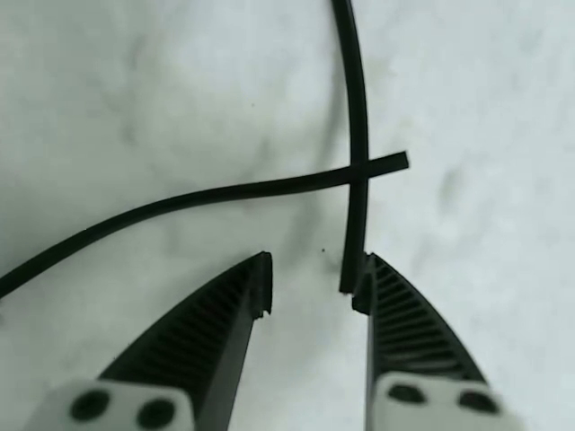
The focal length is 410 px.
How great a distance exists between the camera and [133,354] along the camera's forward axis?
9.0 centimetres

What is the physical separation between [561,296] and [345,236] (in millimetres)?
75

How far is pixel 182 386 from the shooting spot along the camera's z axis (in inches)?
3.24

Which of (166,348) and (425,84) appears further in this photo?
(425,84)

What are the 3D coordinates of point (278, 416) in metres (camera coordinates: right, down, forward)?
(-0.001, 0.072, 0.143)

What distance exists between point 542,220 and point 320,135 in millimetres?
73

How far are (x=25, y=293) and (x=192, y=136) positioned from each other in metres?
0.08

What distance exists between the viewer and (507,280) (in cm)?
13.0

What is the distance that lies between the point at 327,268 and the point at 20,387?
115 millimetres

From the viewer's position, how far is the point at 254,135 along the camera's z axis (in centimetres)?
11.9

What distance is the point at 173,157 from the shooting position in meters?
0.12

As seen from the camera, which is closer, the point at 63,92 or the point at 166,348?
the point at 166,348

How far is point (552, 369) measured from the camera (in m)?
0.14

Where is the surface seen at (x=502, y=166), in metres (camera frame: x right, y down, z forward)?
(0.065, -0.013, 0.122)

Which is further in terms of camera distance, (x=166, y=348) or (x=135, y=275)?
(x=135, y=275)

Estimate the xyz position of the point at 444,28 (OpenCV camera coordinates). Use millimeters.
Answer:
(43, -48, 109)

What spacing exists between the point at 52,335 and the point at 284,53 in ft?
0.39

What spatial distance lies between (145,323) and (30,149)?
0.216 ft

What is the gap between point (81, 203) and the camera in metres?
0.13

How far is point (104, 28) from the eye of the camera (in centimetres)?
11.4

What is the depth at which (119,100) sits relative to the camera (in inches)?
4.76
